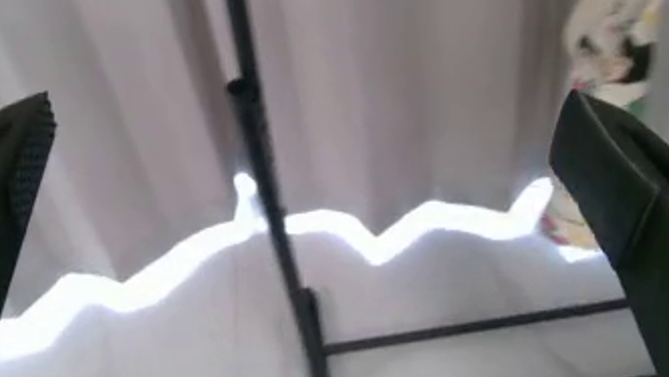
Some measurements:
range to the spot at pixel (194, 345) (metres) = 1.21
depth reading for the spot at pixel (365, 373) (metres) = 1.18
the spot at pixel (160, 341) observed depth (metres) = 1.21
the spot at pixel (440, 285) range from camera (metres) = 1.27
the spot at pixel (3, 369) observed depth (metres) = 1.18
